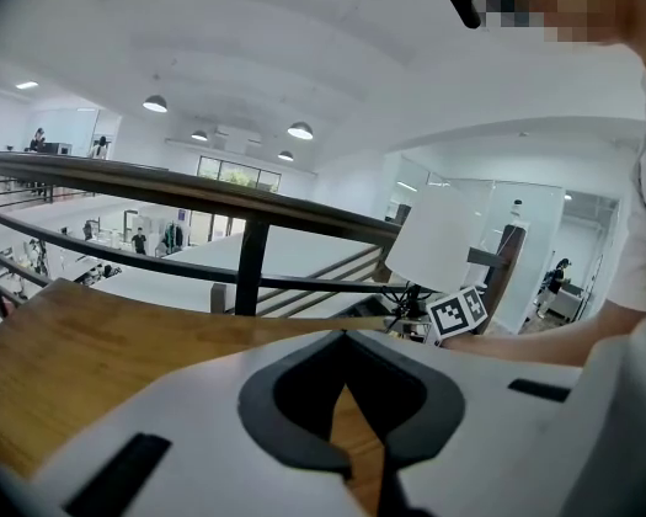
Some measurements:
Depth-wise, of pixel (x=450, y=235) and pixel (x=243, y=101), the nearer is pixel (x=450, y=235).
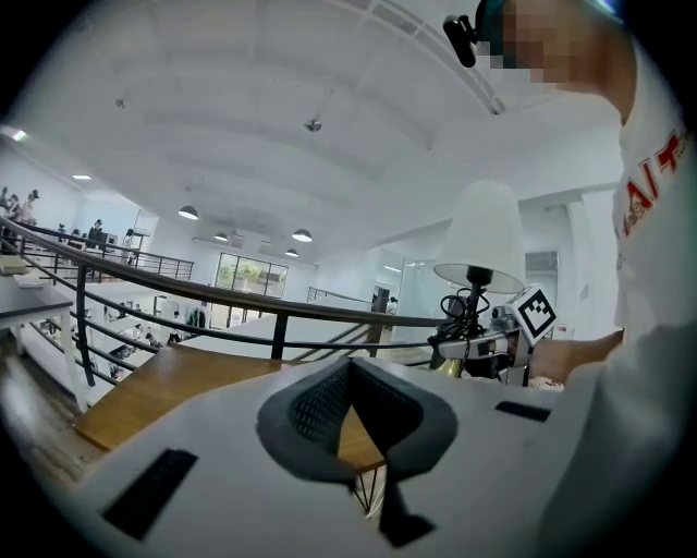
Depth-wise, of pixel (x=245, y=276) and pixel (x=233, y=208), the nearer is pixel (x=233, y=208).
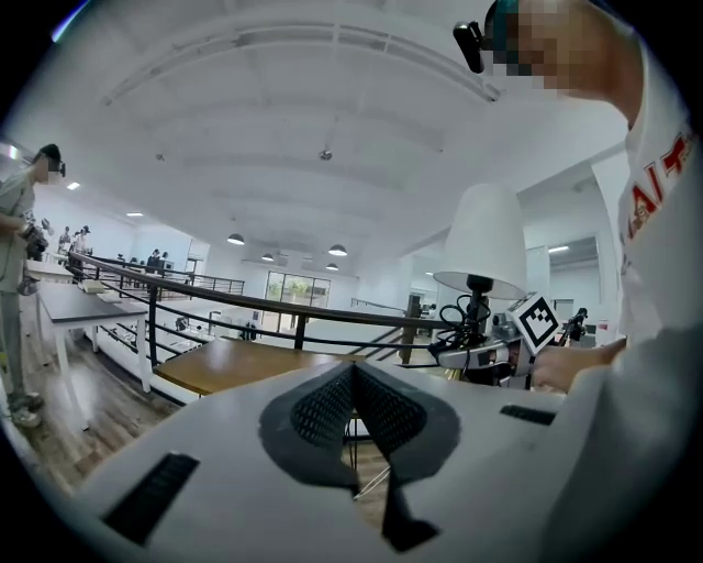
Depth-wise, of pixel (x=404, y=200) and pixel (x=380, y=319), the nearer is pixel (x=380, y=319).
